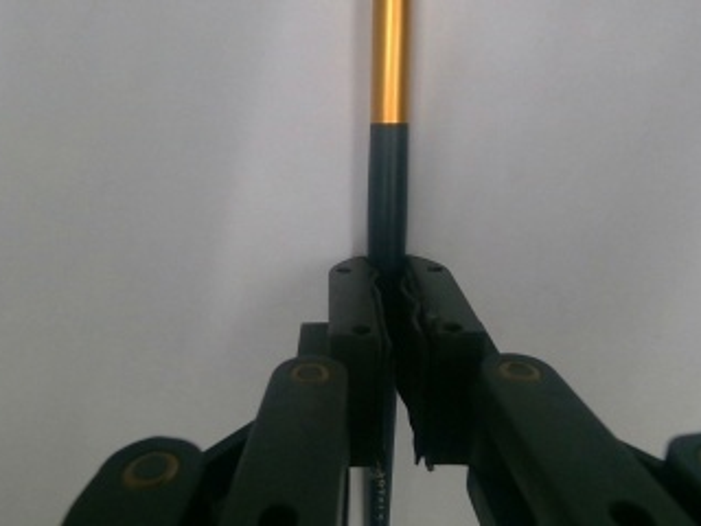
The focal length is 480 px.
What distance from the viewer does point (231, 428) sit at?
11.7 cm

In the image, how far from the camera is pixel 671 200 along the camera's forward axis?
0.102 m

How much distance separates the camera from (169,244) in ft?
0.343

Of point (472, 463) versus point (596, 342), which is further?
point (596, 342)

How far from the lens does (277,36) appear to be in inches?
3.67

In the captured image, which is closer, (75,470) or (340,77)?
(340,77)

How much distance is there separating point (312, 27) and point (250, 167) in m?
0.030

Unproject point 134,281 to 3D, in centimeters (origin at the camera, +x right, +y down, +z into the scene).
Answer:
(-4.9, 0.4, 10.7)

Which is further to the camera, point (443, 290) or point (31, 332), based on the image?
point (31, 332)

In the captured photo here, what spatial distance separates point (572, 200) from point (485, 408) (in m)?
0.057

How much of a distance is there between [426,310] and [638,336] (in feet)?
0.212

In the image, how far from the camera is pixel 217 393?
0.114 meters

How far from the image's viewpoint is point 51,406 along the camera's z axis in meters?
0.116

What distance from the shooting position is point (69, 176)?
101mm

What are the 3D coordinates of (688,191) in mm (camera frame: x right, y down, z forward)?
(72, -15, 101)

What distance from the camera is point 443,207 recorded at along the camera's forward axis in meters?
0.102

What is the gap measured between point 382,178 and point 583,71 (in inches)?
1.78

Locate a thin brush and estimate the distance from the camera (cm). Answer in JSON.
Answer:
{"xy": [388, 132], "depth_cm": 9.5}
